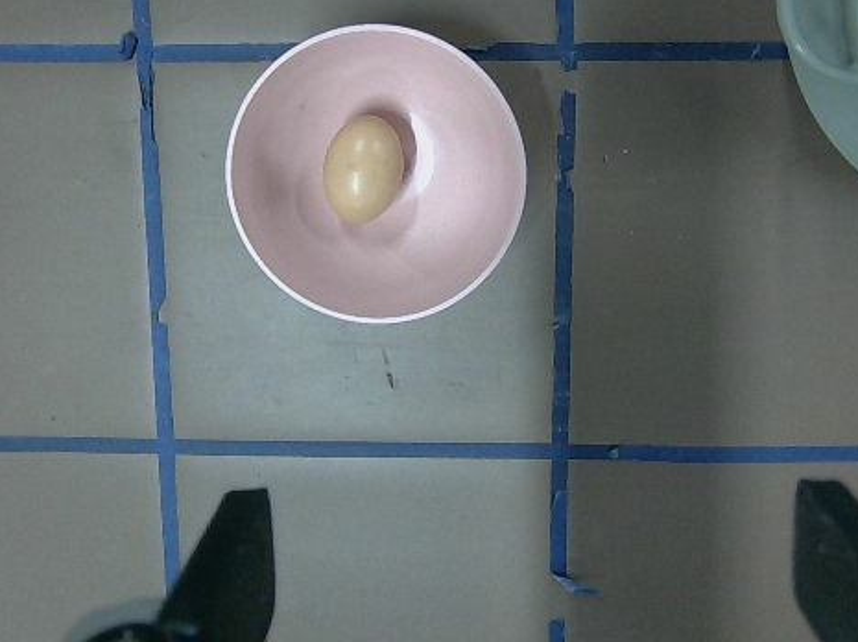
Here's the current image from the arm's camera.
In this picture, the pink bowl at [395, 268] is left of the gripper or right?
Left for the pink bowl at [395, 268].

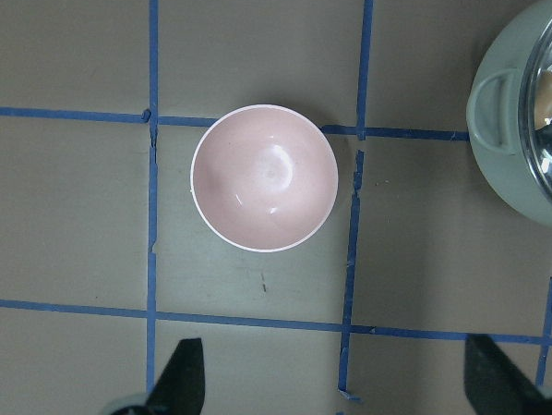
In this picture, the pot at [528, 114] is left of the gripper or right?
Right for the pot at [528, 114].

